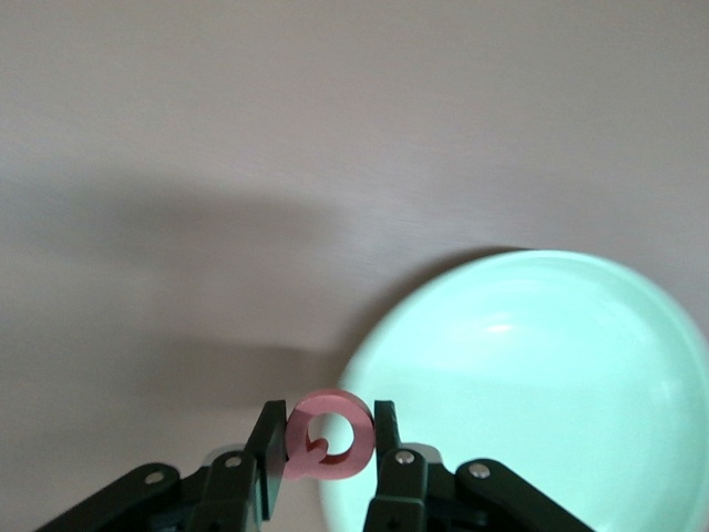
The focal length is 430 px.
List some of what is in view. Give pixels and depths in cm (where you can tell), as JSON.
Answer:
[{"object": "green plate", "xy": [532, 377], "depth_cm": 21.7}, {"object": "pink letter", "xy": [326, 436]}]

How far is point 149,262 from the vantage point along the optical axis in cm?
19.6

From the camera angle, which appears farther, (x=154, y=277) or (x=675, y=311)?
(x=675, y=311)

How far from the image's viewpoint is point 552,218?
0.718 feet

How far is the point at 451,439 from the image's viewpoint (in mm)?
213

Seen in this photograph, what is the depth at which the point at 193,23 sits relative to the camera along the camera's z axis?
0.191 m

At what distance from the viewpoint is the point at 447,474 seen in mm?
117

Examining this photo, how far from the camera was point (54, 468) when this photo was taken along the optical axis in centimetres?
19.7

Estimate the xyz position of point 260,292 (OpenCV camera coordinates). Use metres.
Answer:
(-0.046, 0.011, 0.203)

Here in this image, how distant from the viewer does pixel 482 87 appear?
0.687 ft

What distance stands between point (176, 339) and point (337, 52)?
0.154 m

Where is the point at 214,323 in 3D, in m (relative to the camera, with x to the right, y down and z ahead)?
(-0.067, 0.026, 0.201)

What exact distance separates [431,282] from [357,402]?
83 mm

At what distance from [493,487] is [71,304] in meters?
0.190

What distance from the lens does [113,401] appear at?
0.198m

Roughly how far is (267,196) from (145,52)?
0.270ft
